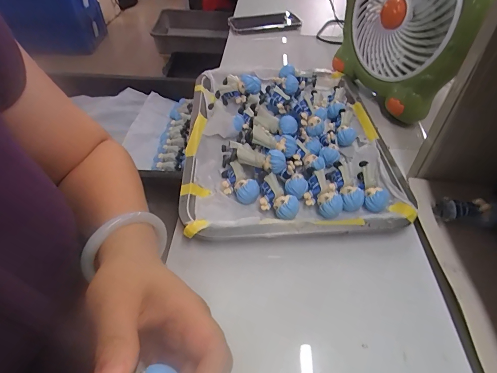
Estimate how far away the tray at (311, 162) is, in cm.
42.9
